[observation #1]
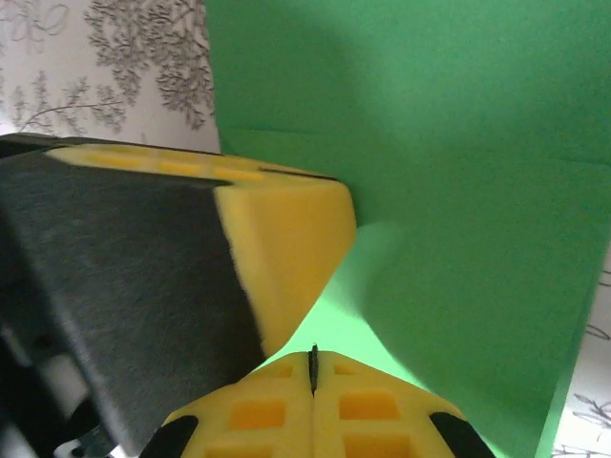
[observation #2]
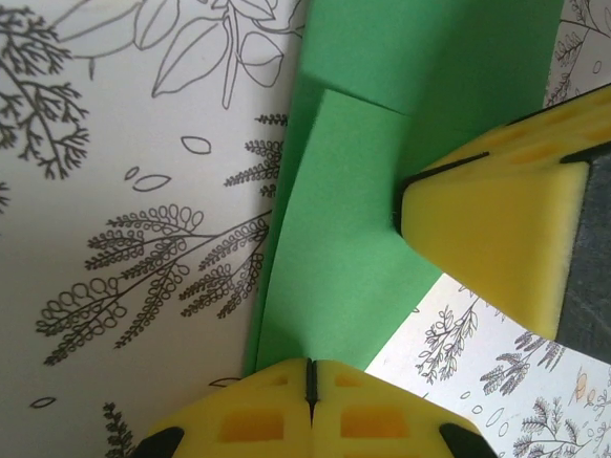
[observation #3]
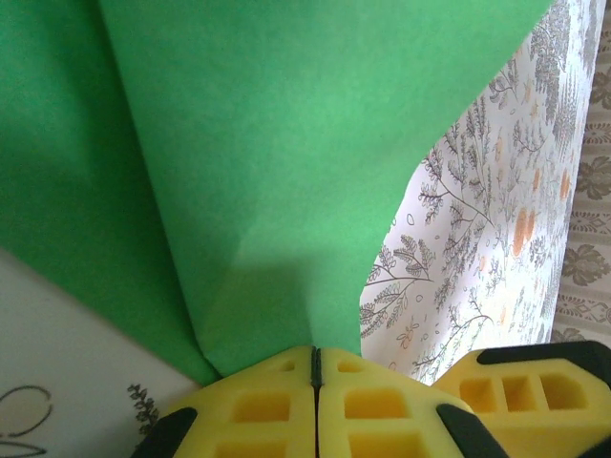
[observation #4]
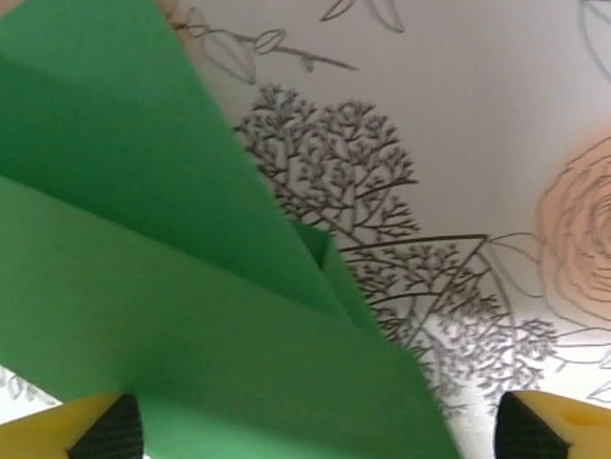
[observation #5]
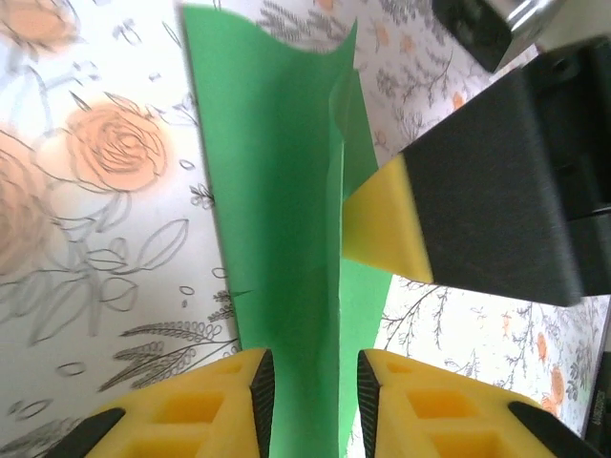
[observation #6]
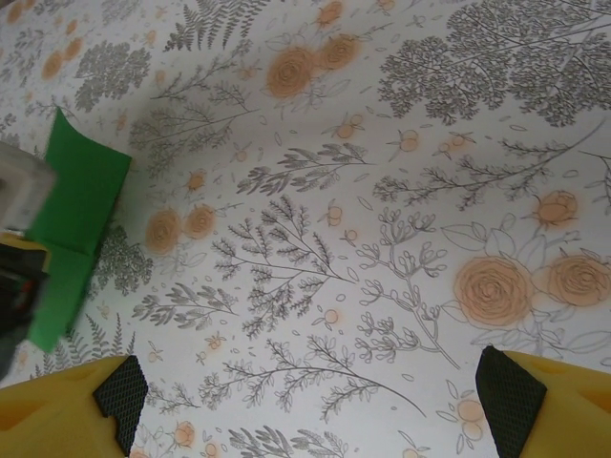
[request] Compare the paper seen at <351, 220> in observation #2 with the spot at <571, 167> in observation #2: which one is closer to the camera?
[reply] spot at <571, 167> in observation #2
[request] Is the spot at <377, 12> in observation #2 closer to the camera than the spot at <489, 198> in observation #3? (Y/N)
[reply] Y.
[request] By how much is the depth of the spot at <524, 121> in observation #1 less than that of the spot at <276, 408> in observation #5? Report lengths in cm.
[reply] 5.4
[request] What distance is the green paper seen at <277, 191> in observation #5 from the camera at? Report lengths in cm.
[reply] 14.3
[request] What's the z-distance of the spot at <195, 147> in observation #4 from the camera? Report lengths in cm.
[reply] 9.9
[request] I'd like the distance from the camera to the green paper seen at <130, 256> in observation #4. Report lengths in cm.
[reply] 9.3
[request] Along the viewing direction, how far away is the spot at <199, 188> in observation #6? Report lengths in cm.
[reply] 31.8
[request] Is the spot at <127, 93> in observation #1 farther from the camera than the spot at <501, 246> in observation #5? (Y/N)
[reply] Y.
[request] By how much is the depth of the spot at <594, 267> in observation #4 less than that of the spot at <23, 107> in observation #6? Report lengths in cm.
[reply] 37.6
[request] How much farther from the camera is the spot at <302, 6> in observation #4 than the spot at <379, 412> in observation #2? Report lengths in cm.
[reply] 2.7
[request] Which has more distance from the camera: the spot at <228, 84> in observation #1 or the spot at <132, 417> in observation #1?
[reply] spot at <228, 84> in observation #1
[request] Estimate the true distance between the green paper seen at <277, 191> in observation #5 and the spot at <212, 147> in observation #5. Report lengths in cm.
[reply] 2.9
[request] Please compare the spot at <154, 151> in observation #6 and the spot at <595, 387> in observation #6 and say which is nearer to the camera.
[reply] spot at <595, 387> in observation #6
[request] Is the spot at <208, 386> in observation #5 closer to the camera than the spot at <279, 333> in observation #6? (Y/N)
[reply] Y.
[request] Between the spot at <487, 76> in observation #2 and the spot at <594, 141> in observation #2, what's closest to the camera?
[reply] spot at <594, 141> in observation #2
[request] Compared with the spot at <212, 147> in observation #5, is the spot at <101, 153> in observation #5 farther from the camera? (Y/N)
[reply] N.
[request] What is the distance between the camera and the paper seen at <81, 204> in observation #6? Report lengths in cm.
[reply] 35.7
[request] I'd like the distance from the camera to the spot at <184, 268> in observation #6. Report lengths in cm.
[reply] 30.6
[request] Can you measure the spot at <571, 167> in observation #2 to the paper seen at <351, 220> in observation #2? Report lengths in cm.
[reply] 4.3
